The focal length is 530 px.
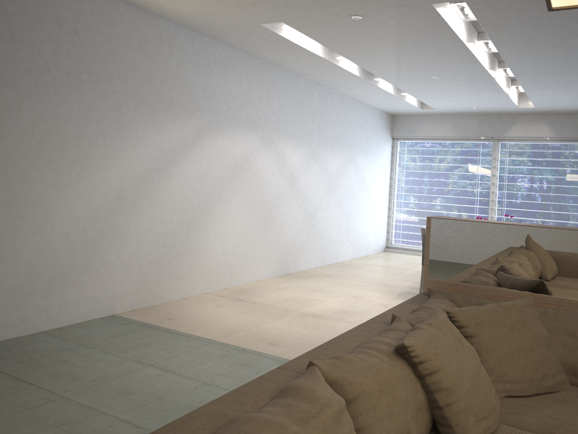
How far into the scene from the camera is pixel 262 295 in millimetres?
5371

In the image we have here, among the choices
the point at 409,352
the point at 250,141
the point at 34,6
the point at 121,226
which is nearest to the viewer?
the point at 409,352

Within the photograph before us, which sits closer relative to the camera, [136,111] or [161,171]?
[136,111]

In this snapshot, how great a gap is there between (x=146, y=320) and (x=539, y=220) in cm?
678

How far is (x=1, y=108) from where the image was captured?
3342 mm

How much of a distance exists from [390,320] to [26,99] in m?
2.82

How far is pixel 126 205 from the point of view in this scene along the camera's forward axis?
14.2 feet

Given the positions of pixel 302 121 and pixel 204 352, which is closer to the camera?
pixel 204 352

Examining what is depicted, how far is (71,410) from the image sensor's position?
102 inches

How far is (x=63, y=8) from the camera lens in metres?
3.63

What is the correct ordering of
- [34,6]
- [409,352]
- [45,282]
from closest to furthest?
[409,352], [34,6], [45,282]

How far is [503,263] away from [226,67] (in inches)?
142

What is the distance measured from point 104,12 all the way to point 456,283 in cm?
319

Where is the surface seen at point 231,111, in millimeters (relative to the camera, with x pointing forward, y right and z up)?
(5410, -595, 1092)

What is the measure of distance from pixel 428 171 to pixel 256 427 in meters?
8.81

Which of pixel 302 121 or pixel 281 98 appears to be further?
pixel 302 121

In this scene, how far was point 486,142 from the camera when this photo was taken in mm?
8898

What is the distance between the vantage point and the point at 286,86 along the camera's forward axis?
6.28m

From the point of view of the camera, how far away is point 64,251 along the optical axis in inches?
152

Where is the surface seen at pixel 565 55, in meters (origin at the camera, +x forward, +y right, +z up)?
(4.83, 2.61, 1.52)

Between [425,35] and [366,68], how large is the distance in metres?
1.44

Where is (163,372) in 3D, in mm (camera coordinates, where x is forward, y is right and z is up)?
(3151, -731, -898)

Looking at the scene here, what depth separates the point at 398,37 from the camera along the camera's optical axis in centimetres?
459
